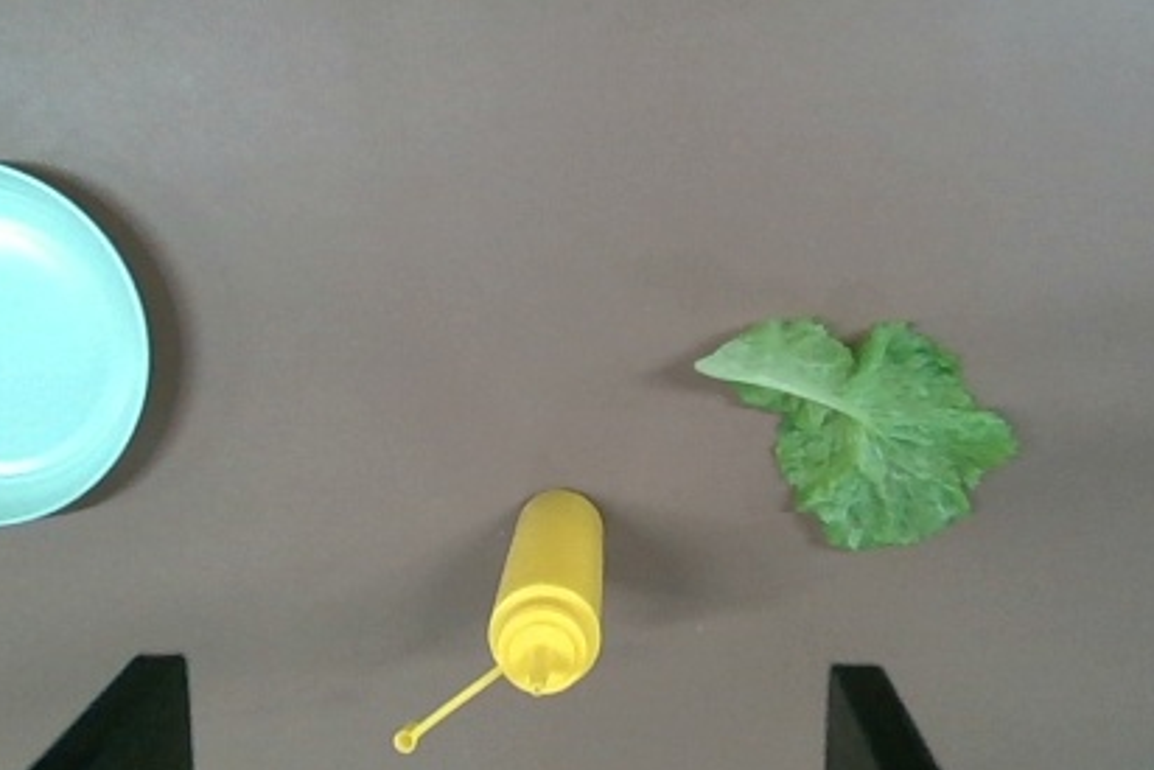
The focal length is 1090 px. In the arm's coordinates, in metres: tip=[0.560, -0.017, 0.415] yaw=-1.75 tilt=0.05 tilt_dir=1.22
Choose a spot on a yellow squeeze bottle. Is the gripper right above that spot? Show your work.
Yellow squeeze bottle: at (547, 597)
Spot straight below the gripper: (601, 321)
Offset right in the picture ≈ -0.020 m
Offset up in the picture ≈ -0.099 m
Picture right, in the arm's axes = (cos(yaw), sin(yaw)) = (cos(-1.75), sin(-1.75)) = (-0.178, -0.984)
Picture up, in the arm's axes = (-sin(yaw), cos(yaw)) = (0.984, -0.178)
Move = offset right × picture right + offset up × picture up = -0.020 × (-0.178, -0.984) + (-0.099) × (0.984, -0.178) = (-0.094, 0.037) m
Goal = tip + move = (0.560, -0.017) + (-0.094, 0.037) = (0.466, 0.020) m
Length of the move = √((-0.094)² + 0.037²) = 0.101 m
Lined up (within 0.02 m)? 0.101 ≥ 0.02, so no
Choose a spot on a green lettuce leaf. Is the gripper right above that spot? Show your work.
Green lettuce leaf: at (883, 441)
Spot straight below the gripper: (601, 321)
Offset right in the picture ≈ 0.146 m
Offset up in the picture ≈ -0.061 m
Picture right, in the arm's axes = (cos(yaw), sin(yaw)) = (cos(-1.75), sin(-1.75)) = (-0.178, -0.984)
Picture up, in the arm's axes = (-sin(yaw), cos(yaw)) = (0.984, -0.178)
Move = offset right × picture right + offset up × picture up = 0.146 × (-0.178, -0.984) + (-0.061) × (0.984, -0.178) = (-0.086, -0.133) m
Goal = tip + move = (0.560, -0.017) + (-0.086, -0.133) = (0.474, -0.150) m
Length of the move = √((-0.086)² + (-0.133)²) = 0.158 m
Lined up (within 0.02 m)? 0.158 ≥ 0.02, so no
